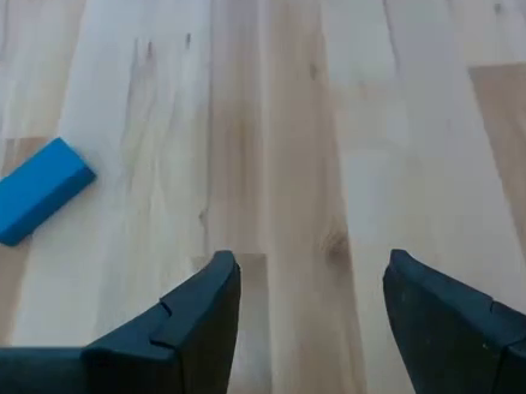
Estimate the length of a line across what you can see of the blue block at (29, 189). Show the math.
Actual size ~ 3.3 cm
Edges: (14, 169), (50, 215)
Size in the image = sqrt((50 - 14)**2 + (215 - 169)**2) = 58 px
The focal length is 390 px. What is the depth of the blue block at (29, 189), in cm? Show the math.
Distance = focal length * actual size / size in the image = 390 * 3.3 / 58 = 22.2 cm
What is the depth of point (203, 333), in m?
0.069
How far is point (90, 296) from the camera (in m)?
0.199
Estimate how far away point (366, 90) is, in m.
0.243
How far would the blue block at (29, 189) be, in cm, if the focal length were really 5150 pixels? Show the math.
Distance = focal length * actual size / size in the image = 5150 * 3.3 / 58 = 293.0 cm
